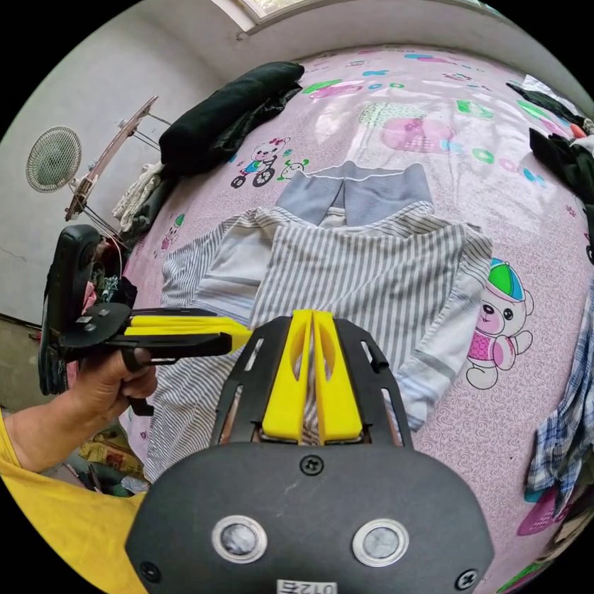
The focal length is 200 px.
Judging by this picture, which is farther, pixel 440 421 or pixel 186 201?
pixel 186 201

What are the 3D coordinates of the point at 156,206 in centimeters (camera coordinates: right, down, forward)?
(-54.9, -36.0, 62.8)

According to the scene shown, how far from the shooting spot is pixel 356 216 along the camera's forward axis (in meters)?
0.24

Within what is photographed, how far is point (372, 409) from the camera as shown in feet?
0.20

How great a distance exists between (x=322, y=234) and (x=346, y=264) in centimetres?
4.8

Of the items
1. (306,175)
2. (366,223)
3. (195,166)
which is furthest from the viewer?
(195,166)

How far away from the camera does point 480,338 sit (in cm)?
14.6

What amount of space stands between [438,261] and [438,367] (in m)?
0.11

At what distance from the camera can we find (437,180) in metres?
0.21

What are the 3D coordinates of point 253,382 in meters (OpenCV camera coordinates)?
(-0.017, 0.033, 0.071)

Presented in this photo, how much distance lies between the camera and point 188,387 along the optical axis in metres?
0.30

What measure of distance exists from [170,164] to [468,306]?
0.88 metres

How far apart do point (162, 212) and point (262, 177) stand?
0.50 m

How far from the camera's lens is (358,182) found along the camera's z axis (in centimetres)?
25.3

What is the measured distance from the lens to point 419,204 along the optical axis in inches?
7.36

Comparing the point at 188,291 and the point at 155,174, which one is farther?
the point at 155,174

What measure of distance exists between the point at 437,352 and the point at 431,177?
24.0 centimetres

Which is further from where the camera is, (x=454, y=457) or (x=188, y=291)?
(x=188, y=291)

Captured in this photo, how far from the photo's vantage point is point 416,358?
153 mm

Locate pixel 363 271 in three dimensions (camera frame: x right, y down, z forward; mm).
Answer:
(72, -28, 210)

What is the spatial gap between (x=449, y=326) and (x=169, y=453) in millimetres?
531

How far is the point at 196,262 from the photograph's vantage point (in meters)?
0.40

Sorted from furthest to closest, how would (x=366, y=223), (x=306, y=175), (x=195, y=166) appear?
(x=195, y=166) → (x=306, y=175) → (x=366, y=223)
